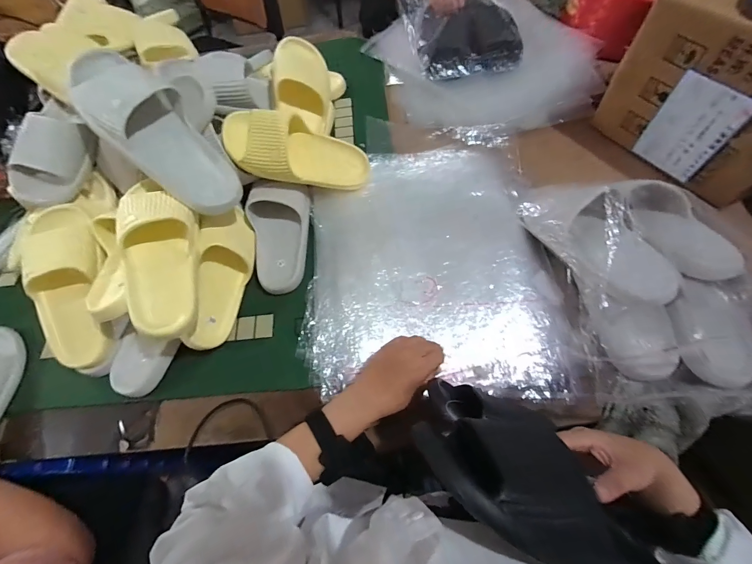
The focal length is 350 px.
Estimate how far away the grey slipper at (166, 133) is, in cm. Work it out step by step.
Opposite edges: (73, 63), (242, 197)
Physical span across the line of sight: about 32.0 cm
Span in the image = sqrt((242 - 73)^2 + (197 - 63)^2) = 216 px
Depth = focal length * physical span / span in the image = 350 * 32.0 / 216 = 51.9 cm
